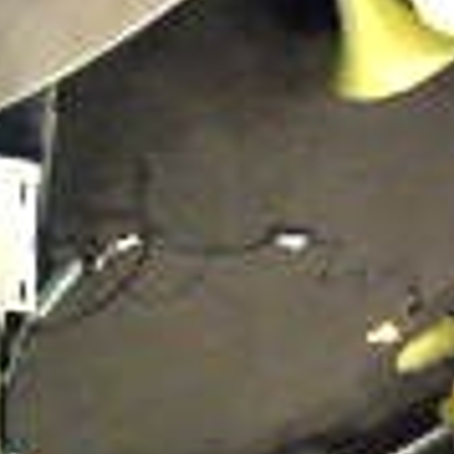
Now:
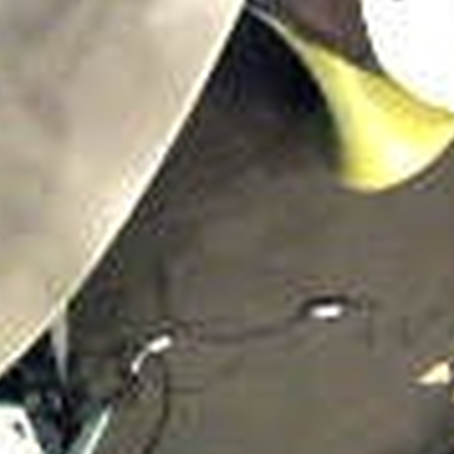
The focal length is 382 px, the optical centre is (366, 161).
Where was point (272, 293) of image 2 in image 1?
[244, 212]
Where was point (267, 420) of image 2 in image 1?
[216, 347]
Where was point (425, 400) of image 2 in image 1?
[370, 357]
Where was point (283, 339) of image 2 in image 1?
[245, 262]
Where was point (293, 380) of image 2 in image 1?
[248, 308]
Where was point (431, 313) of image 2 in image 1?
[387, 270]
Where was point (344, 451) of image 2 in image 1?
[284, 397]
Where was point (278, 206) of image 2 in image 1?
[266, 125]
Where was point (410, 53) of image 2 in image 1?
out of view
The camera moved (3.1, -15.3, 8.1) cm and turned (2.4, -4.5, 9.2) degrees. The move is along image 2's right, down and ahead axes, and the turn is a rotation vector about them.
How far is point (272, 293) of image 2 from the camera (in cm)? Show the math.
In image 1: (244, 212)
Lens distortion: too large to triangulate
Depth by eye ≈ 120.3 cm
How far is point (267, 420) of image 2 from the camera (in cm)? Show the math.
In image 1: (216, 347)
Lens distortion: too large to triangulate
Depth by eye ≈ 140.4 cm
